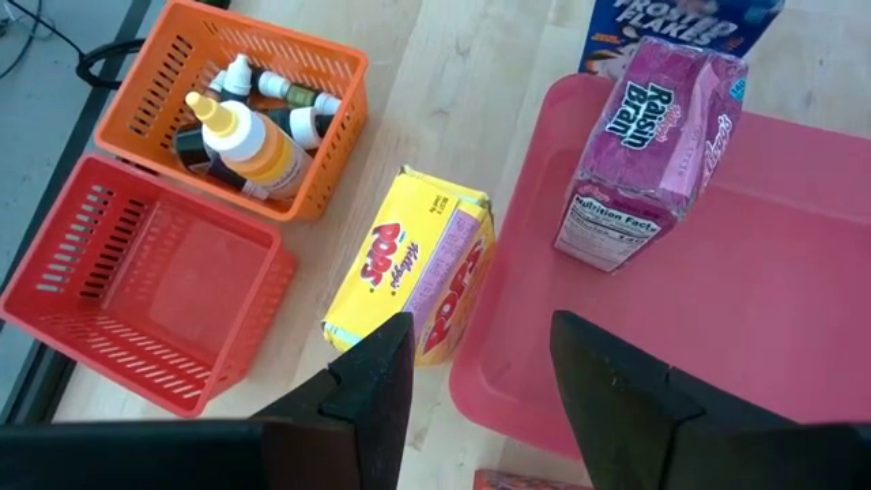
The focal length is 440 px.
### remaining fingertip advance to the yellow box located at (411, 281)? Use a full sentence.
The fingertips would come level with the yellow box located at (411, 281) after a forward move of 49 millimetres.

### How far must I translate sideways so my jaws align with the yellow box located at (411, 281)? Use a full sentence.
The TCP must translate sideways to align with the yellow box located at (411, 281), by 20 millimetres left.

